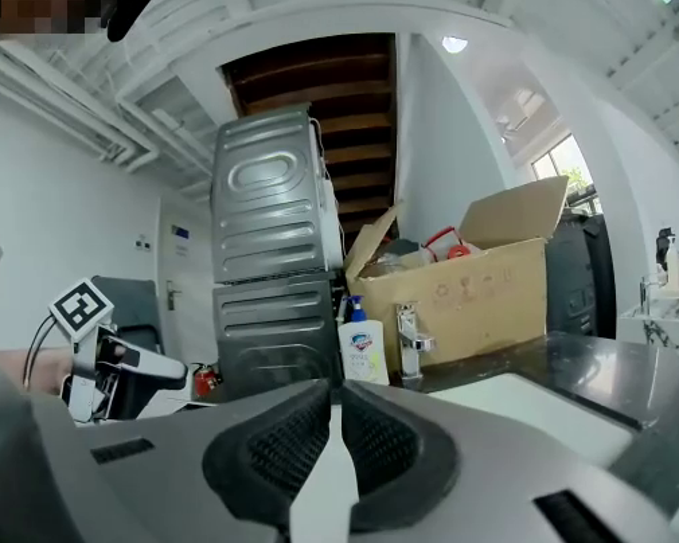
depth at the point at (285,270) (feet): 2.5
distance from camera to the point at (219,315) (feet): 2.6
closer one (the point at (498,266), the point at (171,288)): point at (498,266)
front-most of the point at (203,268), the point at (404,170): point at (404,170)
